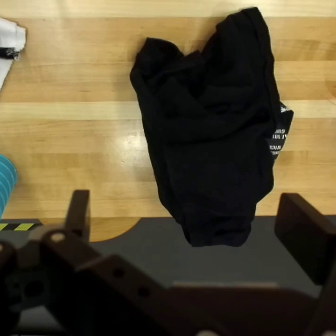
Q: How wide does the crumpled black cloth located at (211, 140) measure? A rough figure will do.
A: 19 cm
